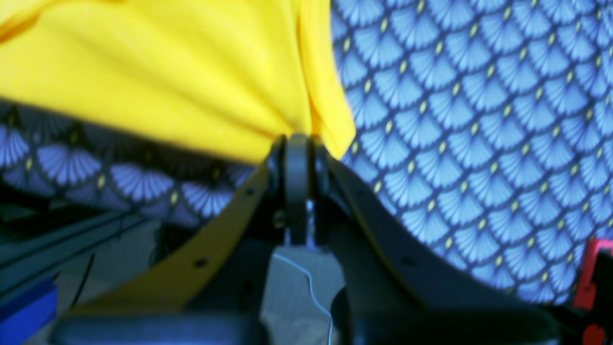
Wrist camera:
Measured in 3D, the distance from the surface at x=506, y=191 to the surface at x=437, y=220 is 0.053 m.
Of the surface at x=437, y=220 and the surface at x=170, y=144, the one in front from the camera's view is the surface at x=170, y=144.
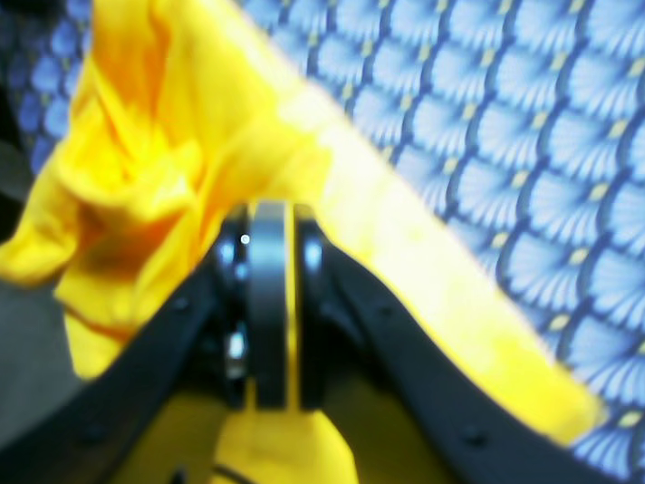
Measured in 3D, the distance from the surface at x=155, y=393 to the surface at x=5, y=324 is 1.408 m.
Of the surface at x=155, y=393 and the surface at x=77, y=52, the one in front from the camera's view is the surface at x=155, y=393.
